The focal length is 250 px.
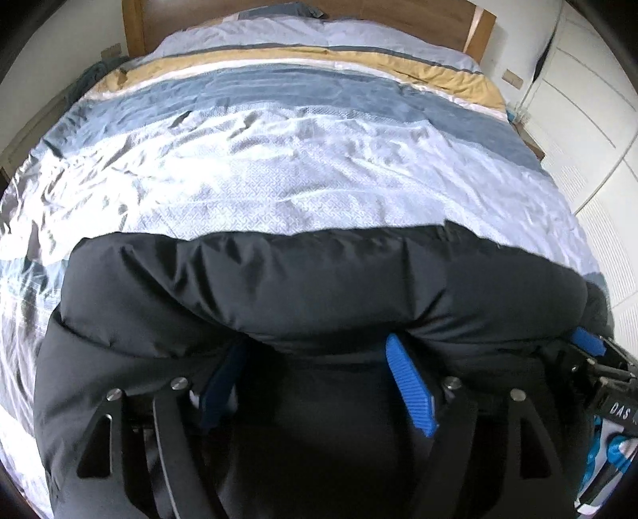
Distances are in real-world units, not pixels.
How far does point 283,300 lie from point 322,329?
0.022 m

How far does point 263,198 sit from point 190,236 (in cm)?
9.0

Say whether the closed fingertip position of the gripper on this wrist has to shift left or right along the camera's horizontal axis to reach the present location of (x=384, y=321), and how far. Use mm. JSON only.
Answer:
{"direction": "right", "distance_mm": 32}

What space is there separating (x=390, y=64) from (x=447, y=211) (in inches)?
27.07

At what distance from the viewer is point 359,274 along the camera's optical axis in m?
0.110

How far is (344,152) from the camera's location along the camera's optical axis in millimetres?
319

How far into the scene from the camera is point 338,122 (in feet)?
1.177

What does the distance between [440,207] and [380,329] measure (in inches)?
9.77

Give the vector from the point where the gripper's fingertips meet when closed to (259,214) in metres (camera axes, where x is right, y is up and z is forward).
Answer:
(-0.060, 0.093, 0.120)

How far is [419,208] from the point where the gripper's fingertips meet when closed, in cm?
22.8

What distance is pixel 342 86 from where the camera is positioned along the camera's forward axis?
0.451 meters

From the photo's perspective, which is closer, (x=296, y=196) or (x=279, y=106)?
(x=296, y=196)

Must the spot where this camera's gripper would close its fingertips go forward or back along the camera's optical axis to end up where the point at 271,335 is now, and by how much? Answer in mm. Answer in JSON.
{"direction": "back", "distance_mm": 20}

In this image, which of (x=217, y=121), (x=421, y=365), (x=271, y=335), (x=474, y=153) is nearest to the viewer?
(x=421, y=365)

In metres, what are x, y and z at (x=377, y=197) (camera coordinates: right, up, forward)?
(0.074, 0.087, 0.284)

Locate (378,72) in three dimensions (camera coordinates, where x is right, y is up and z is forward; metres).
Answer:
(0.194, 0.612, 0.561)

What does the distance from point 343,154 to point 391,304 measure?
0.274 metres

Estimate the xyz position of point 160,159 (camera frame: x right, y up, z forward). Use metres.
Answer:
(-0.233, 0.164, 0.286)

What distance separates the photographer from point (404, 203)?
0.932 ft

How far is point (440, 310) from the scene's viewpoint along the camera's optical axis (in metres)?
0.106

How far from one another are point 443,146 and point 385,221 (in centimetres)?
25.0

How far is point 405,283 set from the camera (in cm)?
11.0

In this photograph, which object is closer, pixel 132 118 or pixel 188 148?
pixel 188 148

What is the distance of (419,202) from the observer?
28.9 cm

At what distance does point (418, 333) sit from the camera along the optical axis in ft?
0.369

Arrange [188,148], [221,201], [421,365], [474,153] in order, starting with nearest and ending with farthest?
1. [421,365]
2. [221,201]
3. [188,148]
4. [474,153]

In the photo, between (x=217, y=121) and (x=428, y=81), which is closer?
(x=217, y=121)
